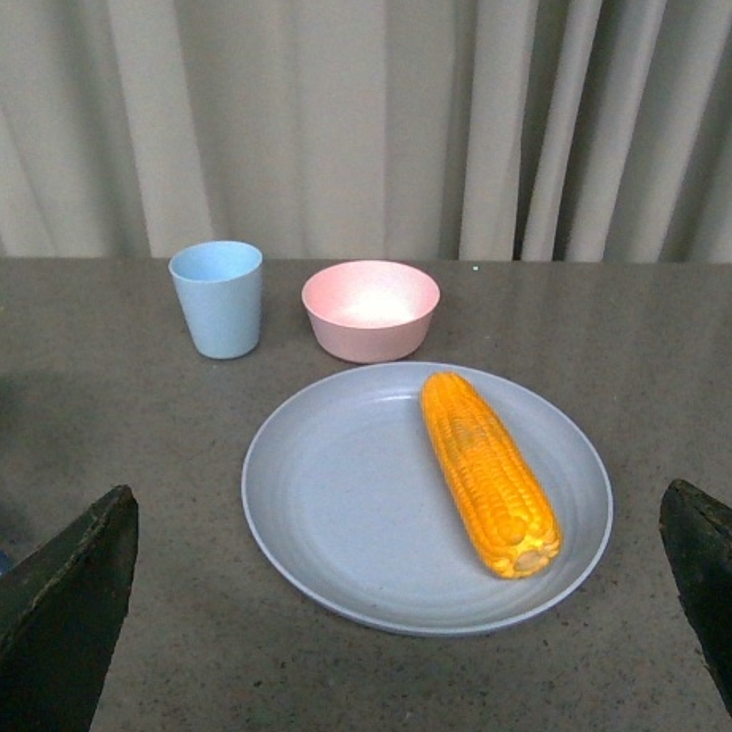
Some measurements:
(1) To look directly at the corn, should a person facing the camera head-on turn right or left?
Solution: left
(2) From the viewpoint of someone looking out from the camera, is the corn on their left or right?
Solution: right
